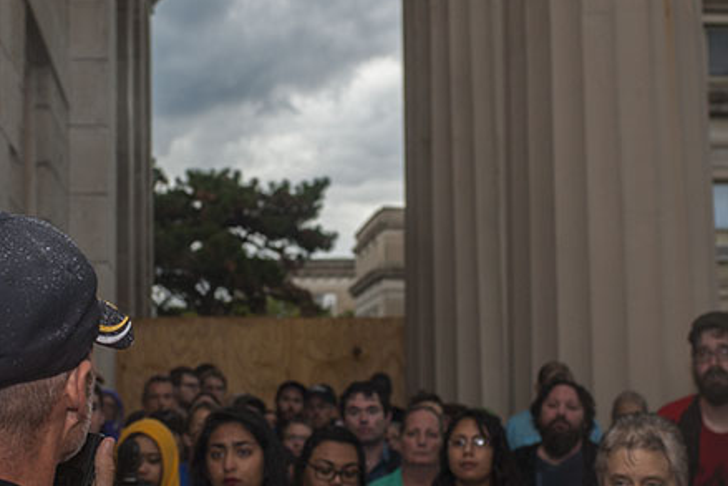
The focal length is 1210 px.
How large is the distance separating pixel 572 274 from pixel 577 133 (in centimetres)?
128

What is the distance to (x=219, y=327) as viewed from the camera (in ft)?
58.3

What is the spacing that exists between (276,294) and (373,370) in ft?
79.7

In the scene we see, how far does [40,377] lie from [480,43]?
531 inches

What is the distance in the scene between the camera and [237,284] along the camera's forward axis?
42.5 metres

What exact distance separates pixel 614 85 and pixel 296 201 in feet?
128

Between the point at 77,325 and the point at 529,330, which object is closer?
the point at 77,325

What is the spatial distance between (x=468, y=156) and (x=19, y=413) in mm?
14004

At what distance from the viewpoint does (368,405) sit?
754 cm

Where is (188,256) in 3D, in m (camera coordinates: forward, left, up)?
(42.81, 6.24, -0.47)

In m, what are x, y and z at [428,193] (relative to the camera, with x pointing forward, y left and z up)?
(17.64, -0.93, 0.72)

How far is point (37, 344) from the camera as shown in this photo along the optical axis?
1572 mm

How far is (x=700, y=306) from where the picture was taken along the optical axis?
10217 millimetres

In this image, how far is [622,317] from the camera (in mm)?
10458

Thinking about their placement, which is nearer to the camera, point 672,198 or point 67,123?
point 672,198

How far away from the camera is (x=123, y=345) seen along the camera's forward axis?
207 centimetres

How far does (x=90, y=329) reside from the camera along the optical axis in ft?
5.38

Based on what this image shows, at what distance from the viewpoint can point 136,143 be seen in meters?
23.0

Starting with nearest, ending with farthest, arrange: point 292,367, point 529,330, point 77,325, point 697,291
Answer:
1. point 77,325
2. point 697,291
3. point 529,330
4. point 292,367

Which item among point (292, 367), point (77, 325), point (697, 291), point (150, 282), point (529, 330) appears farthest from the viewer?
point (150, 282)

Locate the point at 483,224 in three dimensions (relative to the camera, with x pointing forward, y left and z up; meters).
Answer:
(14.60, -1.42, 0.22)

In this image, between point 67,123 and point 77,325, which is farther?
point 67,123

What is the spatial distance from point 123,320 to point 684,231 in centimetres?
872
